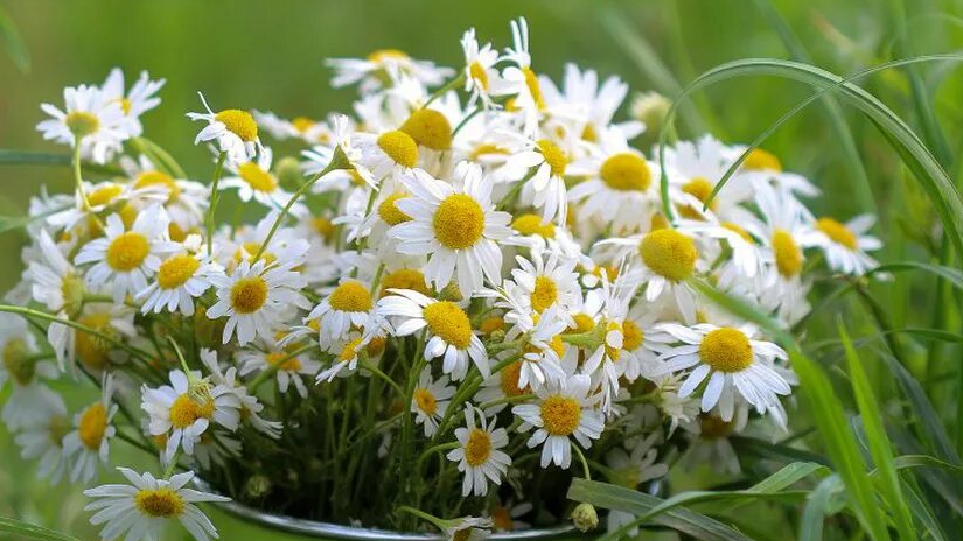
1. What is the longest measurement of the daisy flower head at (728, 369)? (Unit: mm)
41
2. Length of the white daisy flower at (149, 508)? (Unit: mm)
38
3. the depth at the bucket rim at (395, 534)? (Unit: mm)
595
